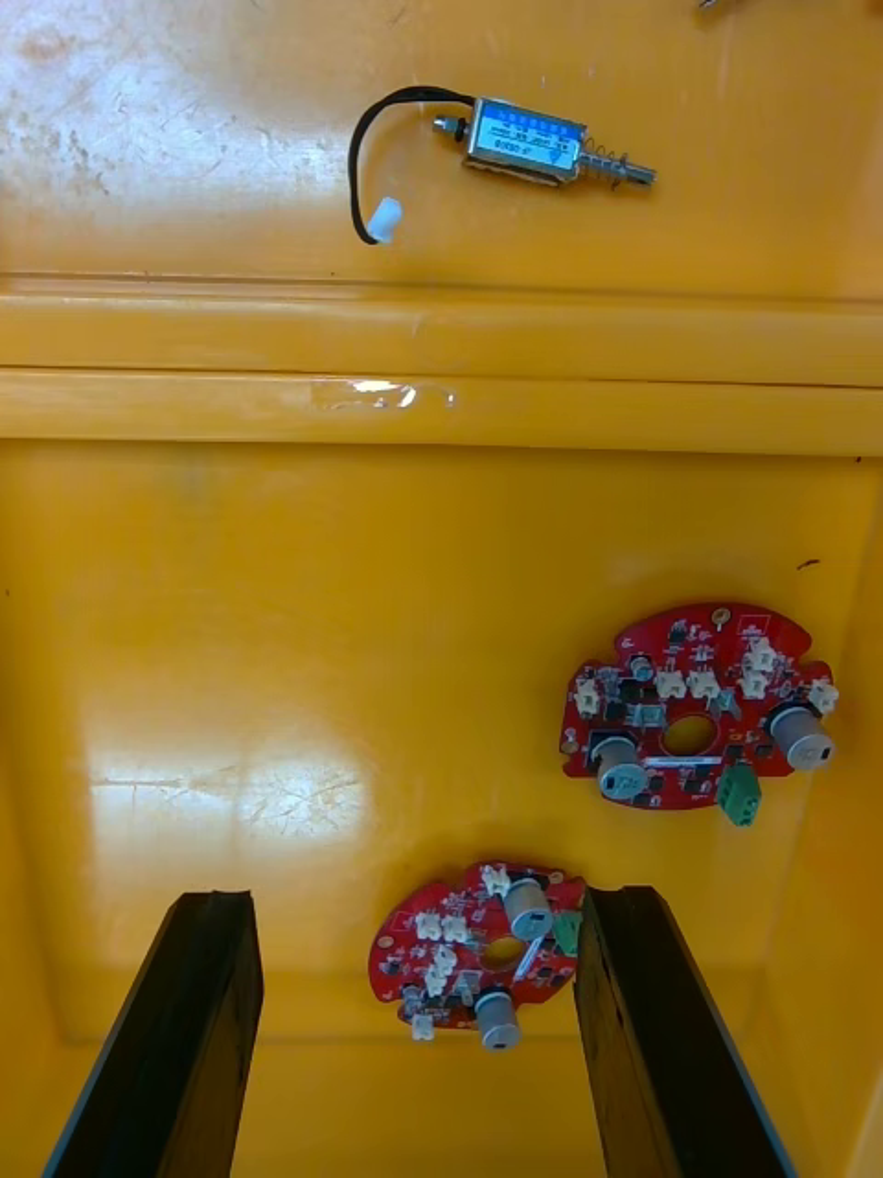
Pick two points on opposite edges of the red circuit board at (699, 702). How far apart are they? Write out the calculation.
True size ≈ 8.5 cm
Edge pixels: (565, 754), (802, 664)
Size in the image = √((802 - 565)² + (754 - 664)²) = 254 px
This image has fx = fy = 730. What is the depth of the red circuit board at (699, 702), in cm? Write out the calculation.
Distance from the camera = focal length · true size / size in the image = 730 · 8.5 / 254 = 24.4 cm
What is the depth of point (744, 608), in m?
0.232
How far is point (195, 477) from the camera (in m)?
0.226
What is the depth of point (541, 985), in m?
0.297
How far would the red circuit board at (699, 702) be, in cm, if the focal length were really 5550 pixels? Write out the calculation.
Distance from the camera = focal length · true size / size in the image = 5550 · 8.5 / 254 = 185.7 cm
